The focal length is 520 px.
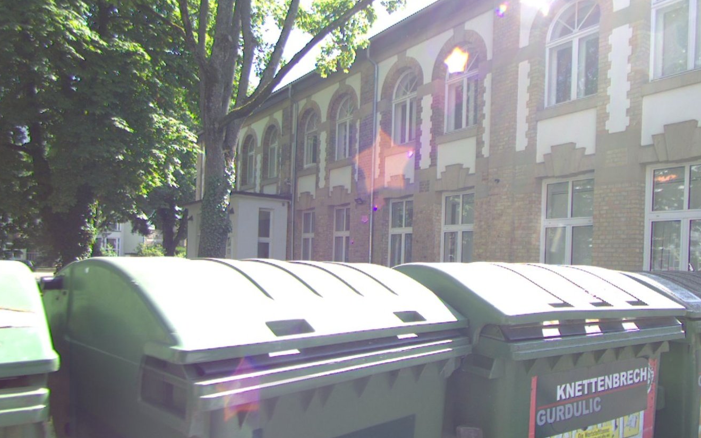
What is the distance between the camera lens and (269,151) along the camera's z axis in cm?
2201

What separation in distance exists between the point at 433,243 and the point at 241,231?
25.7 ft

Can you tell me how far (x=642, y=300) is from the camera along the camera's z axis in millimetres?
2402

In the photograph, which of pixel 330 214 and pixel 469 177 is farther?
pixel 330 214

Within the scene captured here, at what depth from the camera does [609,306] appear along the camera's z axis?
225 centimetres

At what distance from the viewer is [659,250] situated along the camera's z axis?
9.67 metres

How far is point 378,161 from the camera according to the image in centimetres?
1530

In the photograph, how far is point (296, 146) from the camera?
1942cm

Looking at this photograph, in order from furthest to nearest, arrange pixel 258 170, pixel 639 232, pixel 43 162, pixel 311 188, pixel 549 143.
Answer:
1. pixel 258 170
2. pixel 311 188
3. pixel 43 162
4. pixel 549 143
5. pixel 639 232

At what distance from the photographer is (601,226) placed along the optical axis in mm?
9817

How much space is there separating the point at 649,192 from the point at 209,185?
8332 millimetres

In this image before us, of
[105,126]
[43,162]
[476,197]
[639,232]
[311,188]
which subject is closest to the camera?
[639,232]

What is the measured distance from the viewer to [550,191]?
11.6 meters

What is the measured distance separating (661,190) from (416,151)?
5970 mm

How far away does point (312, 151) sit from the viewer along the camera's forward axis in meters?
20.6

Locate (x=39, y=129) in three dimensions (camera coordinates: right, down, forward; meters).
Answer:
(-9.67, -2.67, 16.25)

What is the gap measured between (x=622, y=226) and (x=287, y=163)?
12.7 m

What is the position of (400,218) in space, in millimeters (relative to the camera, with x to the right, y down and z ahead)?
(1382, -4, 14708)

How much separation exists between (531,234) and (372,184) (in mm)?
5507

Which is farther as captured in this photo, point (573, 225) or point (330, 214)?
point (330, 214)

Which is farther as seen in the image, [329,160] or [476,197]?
[329,160]

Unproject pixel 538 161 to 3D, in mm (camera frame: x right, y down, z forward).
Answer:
(3865, -1123, 10995)

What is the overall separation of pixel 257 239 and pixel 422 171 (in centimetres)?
988
